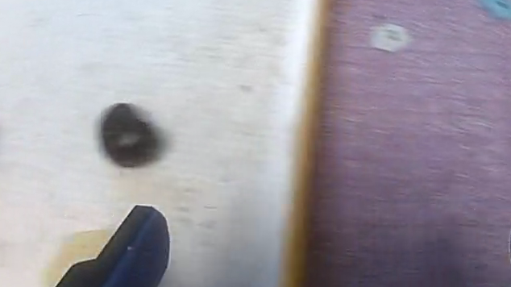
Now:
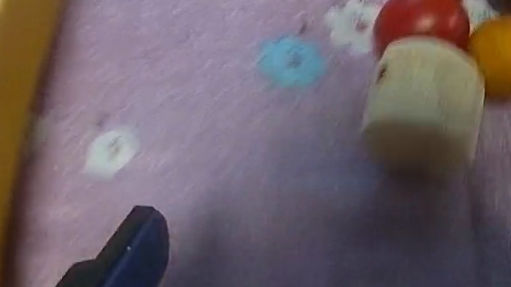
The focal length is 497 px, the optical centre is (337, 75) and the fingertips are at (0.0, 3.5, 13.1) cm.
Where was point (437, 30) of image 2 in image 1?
out of view
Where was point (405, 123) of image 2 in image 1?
out of view
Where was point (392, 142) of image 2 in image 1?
out of view
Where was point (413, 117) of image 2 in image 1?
out of view
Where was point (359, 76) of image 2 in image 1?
out of view
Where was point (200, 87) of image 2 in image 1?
[445, 9]
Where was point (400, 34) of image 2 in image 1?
out of view
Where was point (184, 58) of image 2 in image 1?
out of view
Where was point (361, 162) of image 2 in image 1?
out of view
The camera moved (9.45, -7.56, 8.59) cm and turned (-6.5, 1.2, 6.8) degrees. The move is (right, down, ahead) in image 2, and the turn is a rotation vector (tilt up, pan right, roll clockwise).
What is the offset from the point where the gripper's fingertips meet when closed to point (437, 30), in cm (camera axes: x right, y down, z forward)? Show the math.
In image 1: out of view, so can't triangulate
Depth ≈ 15.4 cm
Right of the camera = (x - centre x) × depth / focal length = (437 - 337) × 15.4 / 497 = 3.1 cm
Down from the camera = (y - centre y) × depth / focal length = (30 - 75) × 15.4 / 497 = -1.4 cm
Offset = (right, down, depth) - fingertips = (3.1, -1.4, 15.4) - (0.0, 3.5, 13.1) = (3.1, -4.9, 2.3) cm
Would the fingertips close on that exact spot? no
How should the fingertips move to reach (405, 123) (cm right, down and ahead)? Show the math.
In image 1: out of view, so can't triangulate
Depth ≈ 13.3 cm
Right of the camera = (x - centre x) × depth / focal length = (405 - 337) × 13.3 / 497 = 1.8 cm
Down from the camera = (y - centre y) × depth / focal length = (123 - 75) × 13.3 / 497 = 1.3 cm
Offset = (right, down, depth) - fingertips = (1.8, 1.3, 13.3) - (0.0, 3.5, 13.1) = (1.8, -2.2, 0.2) cm
Would the fingertips close on that exact spot? no
